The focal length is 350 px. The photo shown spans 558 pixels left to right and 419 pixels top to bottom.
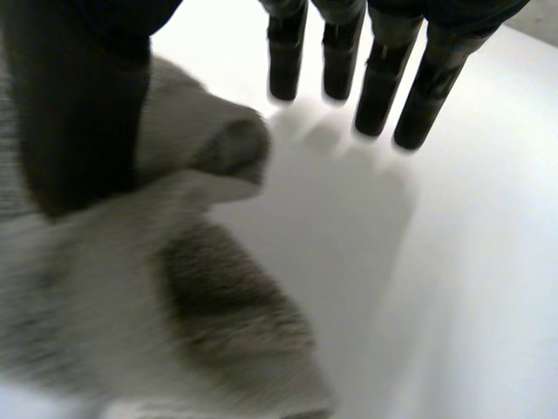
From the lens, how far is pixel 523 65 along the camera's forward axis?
1.269ft

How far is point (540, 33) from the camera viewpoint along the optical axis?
0.450 meters

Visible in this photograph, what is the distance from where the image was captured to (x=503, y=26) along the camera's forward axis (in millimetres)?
441

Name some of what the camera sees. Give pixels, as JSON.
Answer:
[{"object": "towel", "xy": [140, 324]}]
